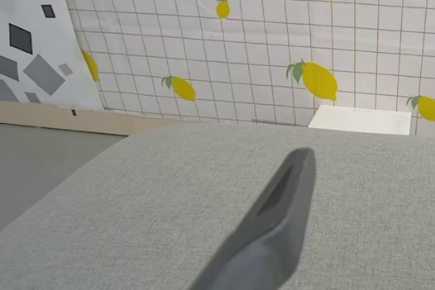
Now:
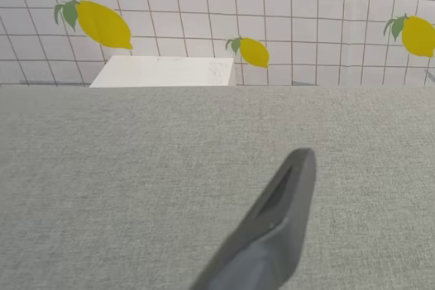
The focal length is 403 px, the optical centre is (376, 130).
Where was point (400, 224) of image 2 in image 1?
out of view
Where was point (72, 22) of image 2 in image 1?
[297, 78]
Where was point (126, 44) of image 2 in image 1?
[332, 96]
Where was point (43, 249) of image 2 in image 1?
[386, 229]
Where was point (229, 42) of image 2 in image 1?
[410, 99]
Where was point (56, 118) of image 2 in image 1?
[357, 150]
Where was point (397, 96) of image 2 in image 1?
out of view
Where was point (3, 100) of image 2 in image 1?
[316, 135]
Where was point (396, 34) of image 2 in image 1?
out of view
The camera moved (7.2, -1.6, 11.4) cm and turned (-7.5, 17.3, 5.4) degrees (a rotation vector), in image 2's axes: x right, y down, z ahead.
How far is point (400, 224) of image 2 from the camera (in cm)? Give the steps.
Match in image 1: out of view, so can't triangulate
Depth ≈ 20.6 cm
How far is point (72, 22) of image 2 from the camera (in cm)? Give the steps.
Match in image 1: (297, 78)
Lens distortion: too large to triangulate
Depth ≈ 70.2 cm
